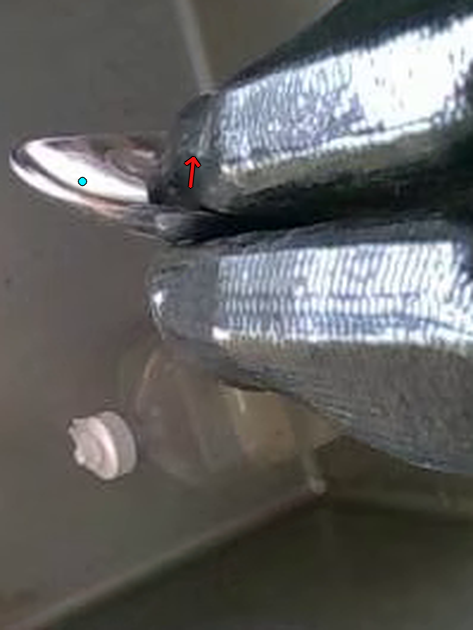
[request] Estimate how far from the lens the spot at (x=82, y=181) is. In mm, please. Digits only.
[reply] 98
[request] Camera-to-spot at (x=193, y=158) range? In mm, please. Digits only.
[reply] 80
